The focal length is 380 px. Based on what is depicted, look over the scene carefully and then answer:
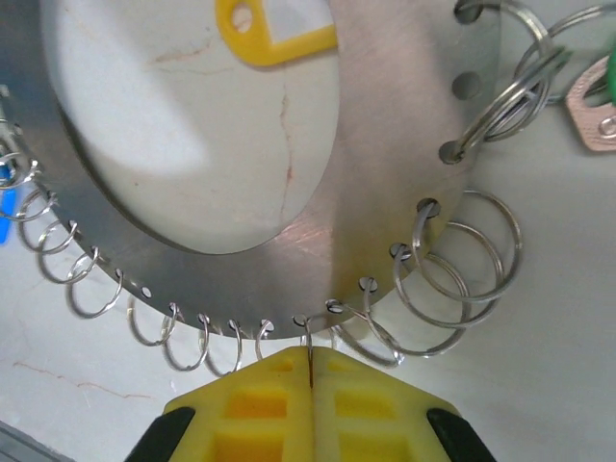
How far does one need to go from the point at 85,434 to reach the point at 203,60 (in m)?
0.206

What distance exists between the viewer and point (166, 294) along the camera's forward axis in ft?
0.399

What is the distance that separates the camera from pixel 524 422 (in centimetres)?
9.3

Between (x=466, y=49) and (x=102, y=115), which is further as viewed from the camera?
(x=102, y=115)

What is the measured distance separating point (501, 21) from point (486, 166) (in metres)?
0.026

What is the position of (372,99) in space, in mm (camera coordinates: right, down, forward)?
(13, -26, 74)

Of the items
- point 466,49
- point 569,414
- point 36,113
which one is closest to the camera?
point 466,49

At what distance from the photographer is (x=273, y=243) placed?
98 millimetres

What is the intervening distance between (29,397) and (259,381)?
0.676 feet

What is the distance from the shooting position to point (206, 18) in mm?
85

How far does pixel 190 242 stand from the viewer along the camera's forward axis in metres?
0.113

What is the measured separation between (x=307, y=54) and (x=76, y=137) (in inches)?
3.10

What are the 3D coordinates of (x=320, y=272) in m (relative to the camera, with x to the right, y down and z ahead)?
(0.004, 0.011, 0.096)

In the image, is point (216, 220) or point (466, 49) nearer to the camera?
point (466, 49)

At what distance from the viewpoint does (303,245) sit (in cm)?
9.5

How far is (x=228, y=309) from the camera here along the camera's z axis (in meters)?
0.114

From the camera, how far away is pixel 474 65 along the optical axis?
65 mm

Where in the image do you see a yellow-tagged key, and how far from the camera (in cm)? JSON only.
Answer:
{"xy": [274, 33], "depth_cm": 8.0}
